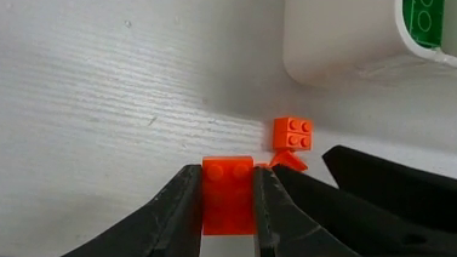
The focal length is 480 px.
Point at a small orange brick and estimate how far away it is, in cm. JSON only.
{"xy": [227, 194], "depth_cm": 14.9}
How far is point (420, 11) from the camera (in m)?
0.292
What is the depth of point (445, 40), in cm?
29.7
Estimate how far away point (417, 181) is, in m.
0.210
